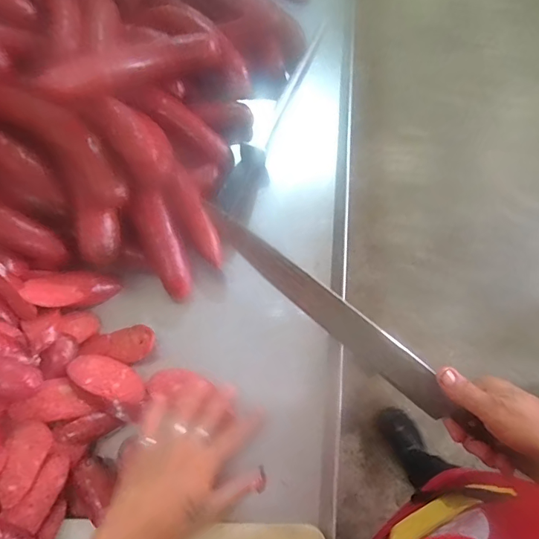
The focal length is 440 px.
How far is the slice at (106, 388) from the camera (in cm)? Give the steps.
Edge pixels: (71, 361), (140, 411)
True size ≈ 8.8 cm
Size in pixels = √((140 - 71)² + (411 - 361)²) = 85 px
Depth = focal length × true size / size in pixels = 440 × 8.8 / 85 = 45.6 cm
